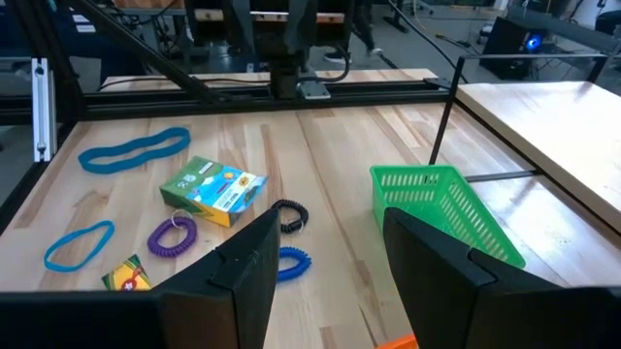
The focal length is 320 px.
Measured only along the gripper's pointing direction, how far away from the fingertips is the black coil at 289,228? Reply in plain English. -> Still 22.5 centimeters.
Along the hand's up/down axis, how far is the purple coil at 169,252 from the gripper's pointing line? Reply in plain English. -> That's 13.9 centimeters down, gripper frame.
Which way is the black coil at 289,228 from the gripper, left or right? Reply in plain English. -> Looks like left.
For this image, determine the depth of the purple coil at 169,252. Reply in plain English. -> I'd say 33.2 centimeters.
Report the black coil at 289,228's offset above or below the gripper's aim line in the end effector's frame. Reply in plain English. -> Shift 13.3 centimeters down.
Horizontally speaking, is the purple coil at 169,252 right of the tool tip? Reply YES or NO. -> NO
